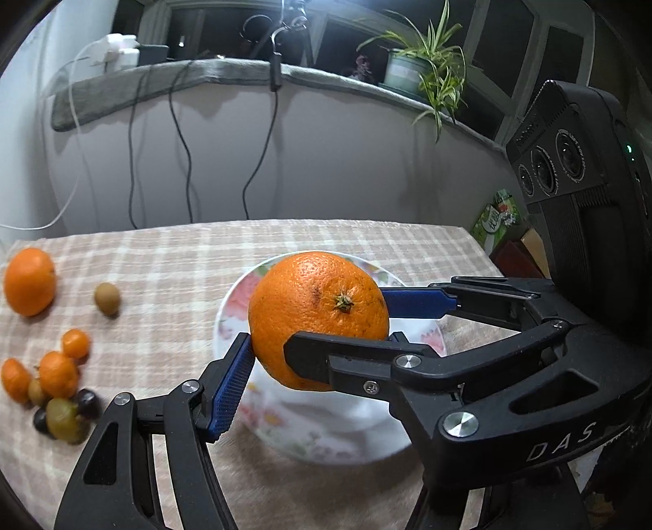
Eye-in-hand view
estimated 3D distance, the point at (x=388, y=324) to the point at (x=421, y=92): 21.5in
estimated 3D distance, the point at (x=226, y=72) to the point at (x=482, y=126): 71.6in
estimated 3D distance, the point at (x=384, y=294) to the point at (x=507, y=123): 83.2in
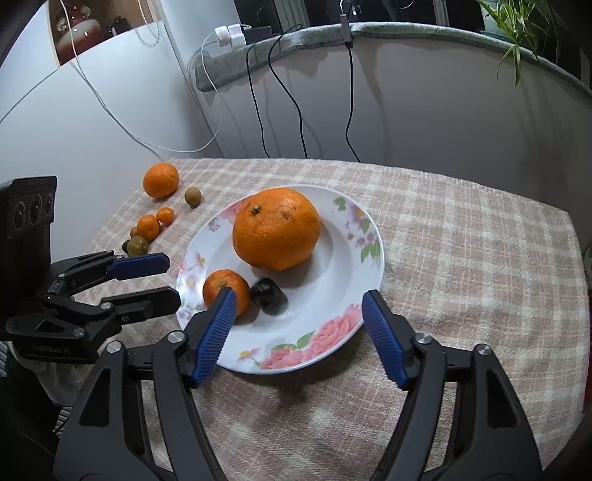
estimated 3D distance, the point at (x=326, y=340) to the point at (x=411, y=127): 16.2in
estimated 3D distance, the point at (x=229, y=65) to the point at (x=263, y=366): 22.2in
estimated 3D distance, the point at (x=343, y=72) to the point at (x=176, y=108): 17.3in
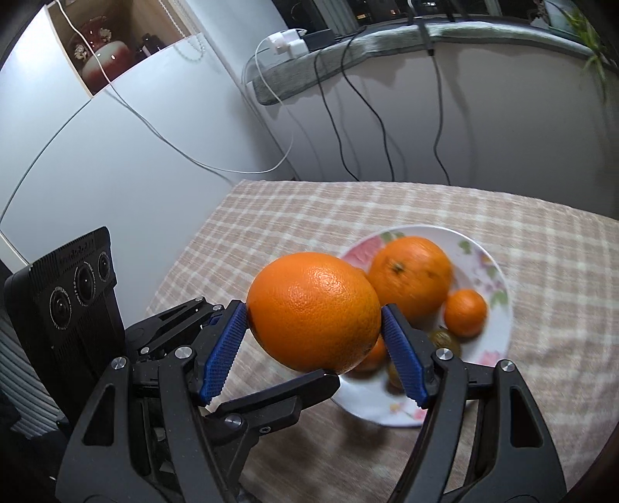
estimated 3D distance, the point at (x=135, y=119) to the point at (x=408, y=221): 20.5in
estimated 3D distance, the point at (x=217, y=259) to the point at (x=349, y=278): 12.8in
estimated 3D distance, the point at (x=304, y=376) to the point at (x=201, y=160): 20.3in
